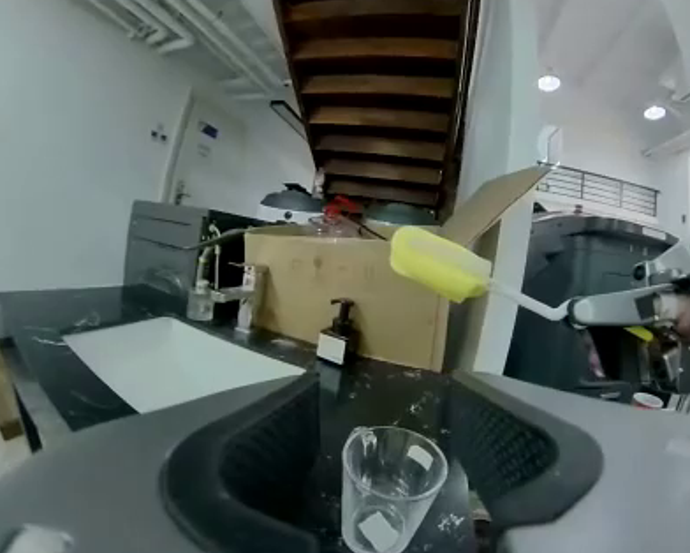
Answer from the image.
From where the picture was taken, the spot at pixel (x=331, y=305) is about 613 millimeters away.
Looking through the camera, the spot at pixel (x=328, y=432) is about 345 millimeters away.
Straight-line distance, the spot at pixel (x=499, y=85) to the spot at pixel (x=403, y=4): 947 millimeters.
